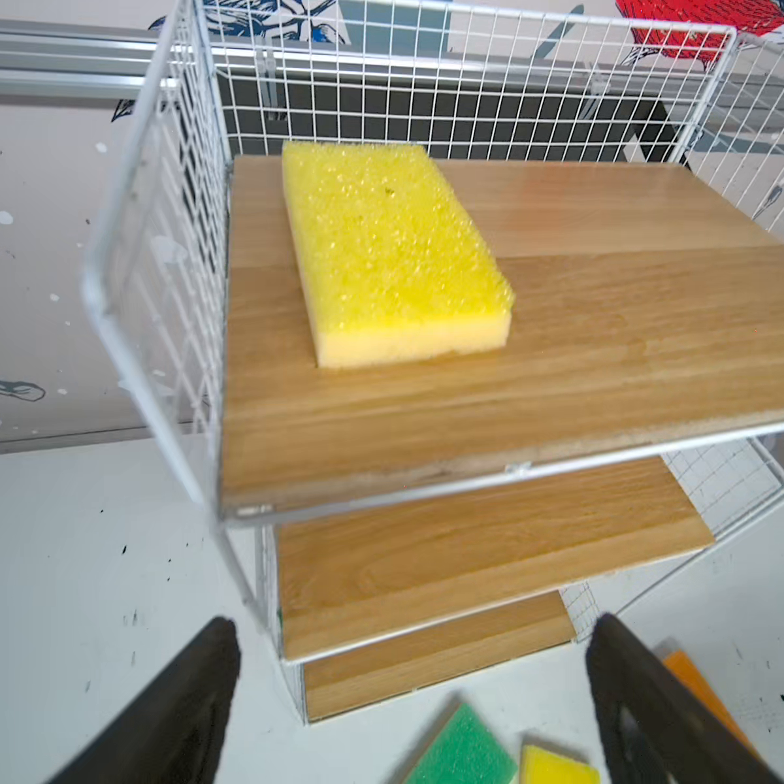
1. Which sideways error, right or left from the camera's view, does the gripper have when the light green foam sponge located at x=466, y=758 is the reference? Format: JSON
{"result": "left"}
2. Were the photo printed and hung upside down on a wall, which of the light green foam sponge located at x=466, y=758 or the yellow foam sponge located at x=406, y=287 would be seen nearer the ceiling? Format: JSON
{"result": "the light green foam sponge"}
